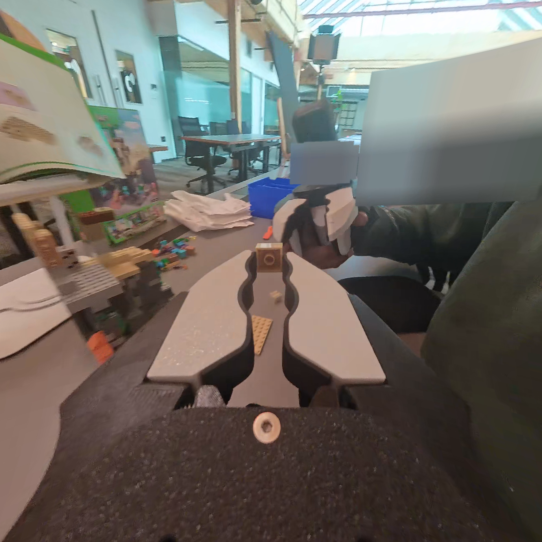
The photo places the spot at (283, 124) at a depth of 99.6 cm.
Relative to the camera, the spot at (259, 295) sits at a depth of 40.1 cm.
Between the spot at (388, 373) and the spot at (231, 247), the object deeper in the scene is the spot at (231, 247).
